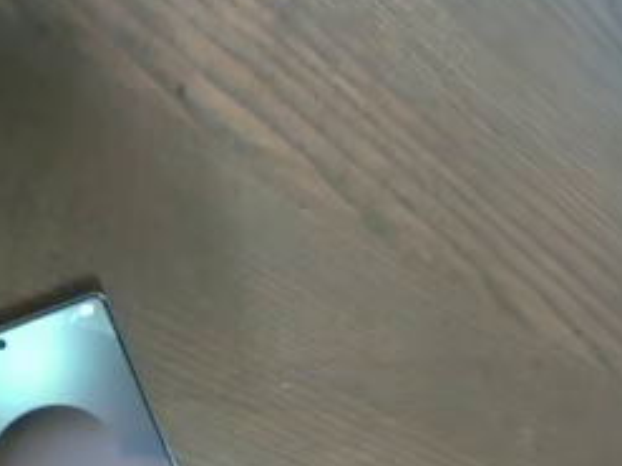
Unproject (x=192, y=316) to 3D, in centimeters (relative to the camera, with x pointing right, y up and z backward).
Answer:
(-4.5, -3.2, -30.9)

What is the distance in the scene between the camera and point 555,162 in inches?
18.03

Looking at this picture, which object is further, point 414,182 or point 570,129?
point 570,129

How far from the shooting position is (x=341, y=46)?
383 mm

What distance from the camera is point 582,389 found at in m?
0.43

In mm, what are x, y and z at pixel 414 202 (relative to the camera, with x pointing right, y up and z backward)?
(49, 14, -388)

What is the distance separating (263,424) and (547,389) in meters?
0.17

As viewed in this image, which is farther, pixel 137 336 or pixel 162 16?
pixel 162 16

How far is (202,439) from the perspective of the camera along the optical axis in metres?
0.30

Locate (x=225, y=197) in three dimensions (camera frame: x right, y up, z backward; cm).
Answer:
(-3.4, 1.3, -32.9)

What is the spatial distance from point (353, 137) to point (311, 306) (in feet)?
0.27

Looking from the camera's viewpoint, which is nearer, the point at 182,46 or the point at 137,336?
the point at 137,336

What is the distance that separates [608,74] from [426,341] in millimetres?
236

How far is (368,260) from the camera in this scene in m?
0.36

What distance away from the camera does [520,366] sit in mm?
405

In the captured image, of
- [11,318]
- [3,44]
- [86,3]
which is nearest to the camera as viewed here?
[11,318]

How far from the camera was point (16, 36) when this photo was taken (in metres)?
0.29

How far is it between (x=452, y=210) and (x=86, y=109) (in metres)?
0.18

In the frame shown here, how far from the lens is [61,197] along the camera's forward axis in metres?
0.29

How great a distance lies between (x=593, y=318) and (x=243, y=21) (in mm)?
248

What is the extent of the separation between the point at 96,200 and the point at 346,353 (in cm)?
12.1

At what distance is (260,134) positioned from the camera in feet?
1.13

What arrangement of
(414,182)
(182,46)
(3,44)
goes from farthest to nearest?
(414,182)
(182,46)
(3,44)
